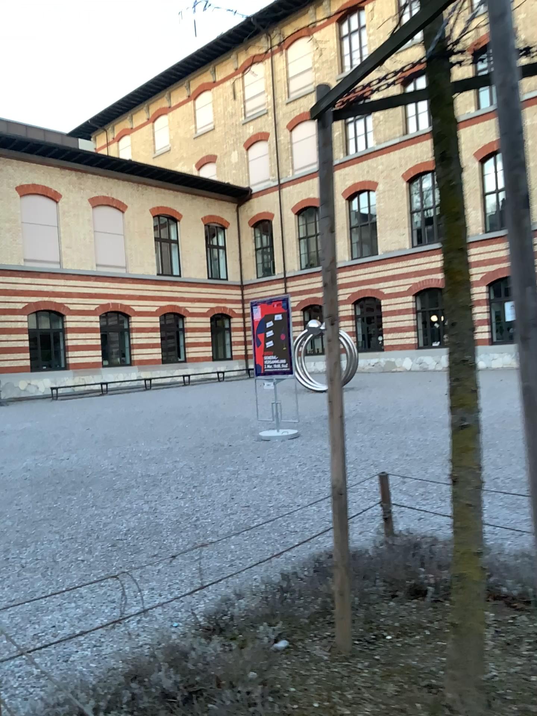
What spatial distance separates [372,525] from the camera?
4.15m

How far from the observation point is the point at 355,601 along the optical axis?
10.3 ft

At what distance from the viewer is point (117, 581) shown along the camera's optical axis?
13.4 ft

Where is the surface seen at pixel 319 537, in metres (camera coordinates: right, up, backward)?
(0.36, -1.32, -4.20)

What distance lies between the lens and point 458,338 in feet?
6.84

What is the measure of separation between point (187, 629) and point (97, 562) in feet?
5.94

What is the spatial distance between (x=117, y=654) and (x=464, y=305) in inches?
88.4

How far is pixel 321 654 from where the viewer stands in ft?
8.60

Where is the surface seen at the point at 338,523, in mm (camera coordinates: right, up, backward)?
(328, -796, -2738)

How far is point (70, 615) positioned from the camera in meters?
3.51

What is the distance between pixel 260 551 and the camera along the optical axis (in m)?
4.45

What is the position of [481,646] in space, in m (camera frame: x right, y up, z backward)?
(0.82, -1.13, -2.27)

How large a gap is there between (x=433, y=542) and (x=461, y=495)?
4.88ft

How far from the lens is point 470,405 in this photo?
6.76 ft

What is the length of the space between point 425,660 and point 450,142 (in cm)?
215

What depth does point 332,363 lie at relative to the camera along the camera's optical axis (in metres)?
2.55
